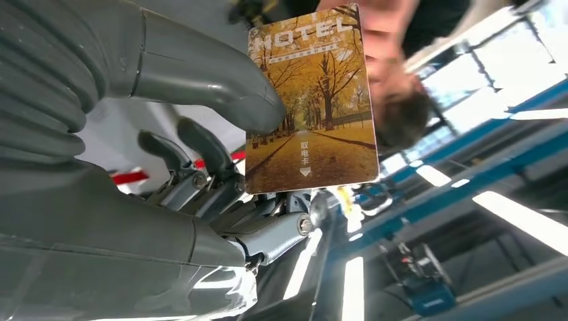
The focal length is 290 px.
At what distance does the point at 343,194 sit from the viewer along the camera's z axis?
6.224 feet

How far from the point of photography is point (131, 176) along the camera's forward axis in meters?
1.164
